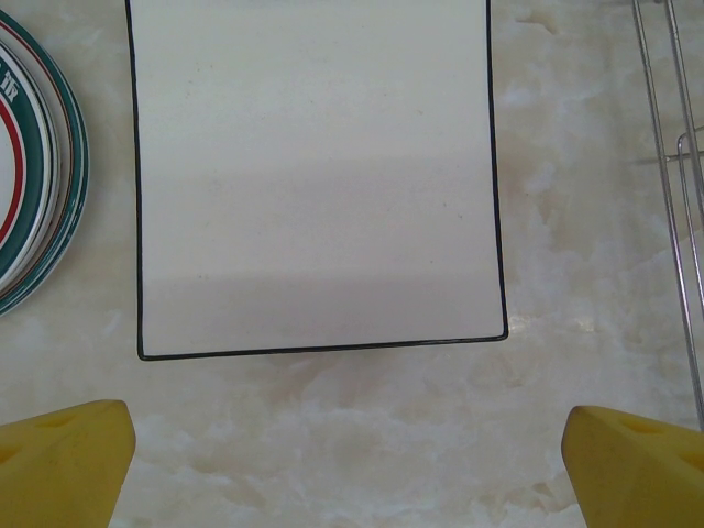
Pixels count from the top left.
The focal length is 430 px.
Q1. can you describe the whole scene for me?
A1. a camera looks down on a beige marbled surface with a flat white panel edged in black in the middle. on the left there's part of a round plate-like thing with green, white and red rings, and on the right there's part of a metal wire rack. two yellow gripper fingers poke in from the bottom corners.

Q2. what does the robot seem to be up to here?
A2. the open gripper is hovering over a tabletop with some kitchen-type items, but it's not clear what it's about to do.

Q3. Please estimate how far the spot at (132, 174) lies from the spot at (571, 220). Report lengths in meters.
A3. 0.283 m.

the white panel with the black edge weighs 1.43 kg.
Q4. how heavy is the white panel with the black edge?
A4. 1.43 kg

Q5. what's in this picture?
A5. a top-down view of a marbled surface with a white dark-edged board or tray, part of a round patterned plate, a metal wire rack and two yellow gripper fingers.

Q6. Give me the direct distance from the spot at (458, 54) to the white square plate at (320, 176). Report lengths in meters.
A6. 0.121 m.

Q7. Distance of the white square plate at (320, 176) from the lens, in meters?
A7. 0.274 m.

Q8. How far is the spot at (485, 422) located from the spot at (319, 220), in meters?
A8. 0.167 m.

